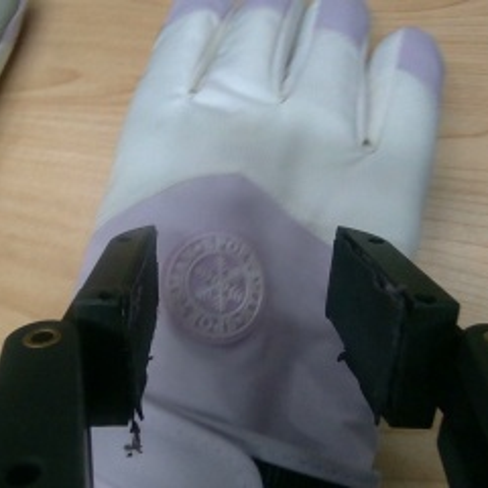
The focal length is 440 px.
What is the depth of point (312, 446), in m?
0.091
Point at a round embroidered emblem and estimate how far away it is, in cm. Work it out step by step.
Position in the image: (214, 277)
Endpoints: (203, 339), (224, 235)
Span in pixels = sqrt((224 - 203)^2 + (339 - 235)^2) = 106 px
Actual span ≈ 2.5 cm
Distance from the camera = focal length * actual span / span in pixels = 440 * 2.5 / 106 = 10.4 cm
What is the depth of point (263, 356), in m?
0.096
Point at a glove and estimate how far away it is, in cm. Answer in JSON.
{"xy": [277, 147], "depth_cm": 12.0}
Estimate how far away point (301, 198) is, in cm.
11.2
